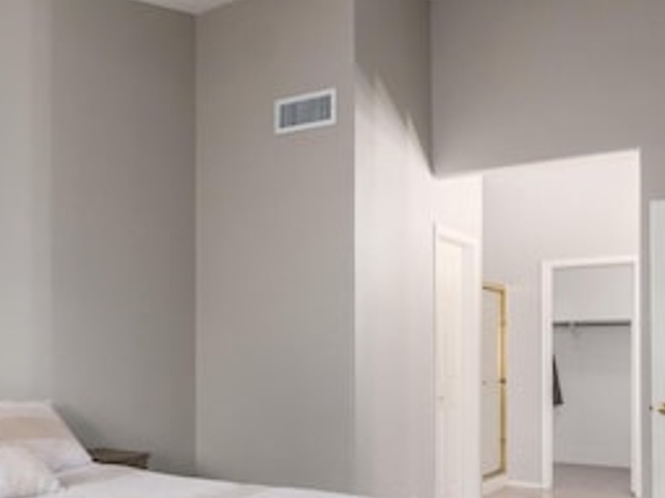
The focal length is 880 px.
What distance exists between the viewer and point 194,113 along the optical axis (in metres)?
5.05

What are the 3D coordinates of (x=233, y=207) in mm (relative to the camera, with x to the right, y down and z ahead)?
(-560, -227, 4888)

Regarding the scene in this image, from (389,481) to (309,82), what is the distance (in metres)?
2.12

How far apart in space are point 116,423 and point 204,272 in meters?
1.02

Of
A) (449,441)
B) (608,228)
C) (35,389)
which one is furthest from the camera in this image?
(608,228)

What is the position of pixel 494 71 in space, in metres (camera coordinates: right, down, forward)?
(0.84, -0.95, 5.12)

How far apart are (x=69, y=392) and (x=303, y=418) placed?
47.8 inches

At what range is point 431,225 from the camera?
17.4 feet

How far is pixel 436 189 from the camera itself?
537 centimetres

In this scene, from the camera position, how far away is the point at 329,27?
464cm

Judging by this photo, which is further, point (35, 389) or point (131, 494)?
point (35, 389)

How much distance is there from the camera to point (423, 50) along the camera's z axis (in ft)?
17.2

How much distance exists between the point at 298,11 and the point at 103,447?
97.0 inches

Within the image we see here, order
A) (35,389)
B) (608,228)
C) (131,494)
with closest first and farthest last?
(131,494) < (35,389) < (608,228)

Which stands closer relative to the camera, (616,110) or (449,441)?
(616,110)

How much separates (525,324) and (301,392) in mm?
3595

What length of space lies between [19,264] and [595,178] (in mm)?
5162

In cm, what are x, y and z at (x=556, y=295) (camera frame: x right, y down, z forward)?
(215, 49, 916)

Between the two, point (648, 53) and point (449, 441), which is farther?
point (449, 441)

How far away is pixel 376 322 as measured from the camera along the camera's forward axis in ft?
15.2

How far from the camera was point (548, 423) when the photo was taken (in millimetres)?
7512

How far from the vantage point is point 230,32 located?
16.4 ft

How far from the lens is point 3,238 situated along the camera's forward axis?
12.8 ft
